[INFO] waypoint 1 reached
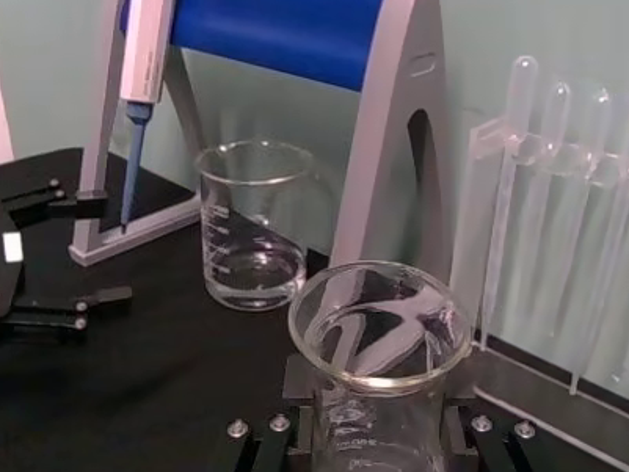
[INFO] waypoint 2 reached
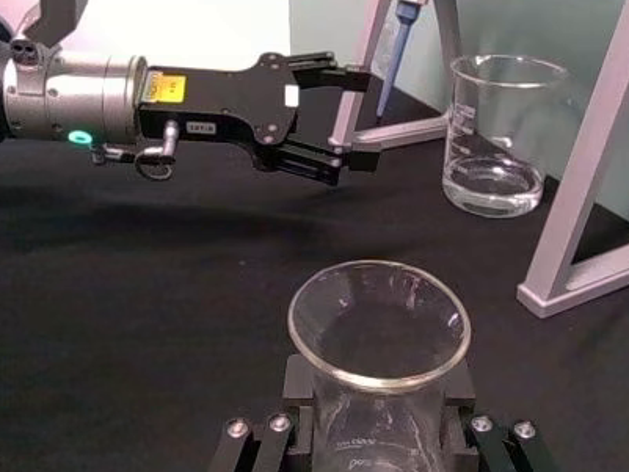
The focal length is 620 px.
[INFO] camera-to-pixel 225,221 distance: 0.502 m
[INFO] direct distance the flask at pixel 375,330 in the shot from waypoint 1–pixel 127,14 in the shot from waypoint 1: 0.387 m
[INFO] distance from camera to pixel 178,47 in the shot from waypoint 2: 1.053 m
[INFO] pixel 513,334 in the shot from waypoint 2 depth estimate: 0.383 m
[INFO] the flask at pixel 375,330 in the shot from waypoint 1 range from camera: 0.170 m
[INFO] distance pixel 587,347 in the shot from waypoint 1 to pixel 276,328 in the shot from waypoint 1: 0.229 m
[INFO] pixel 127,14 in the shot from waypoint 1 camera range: 0.465 m
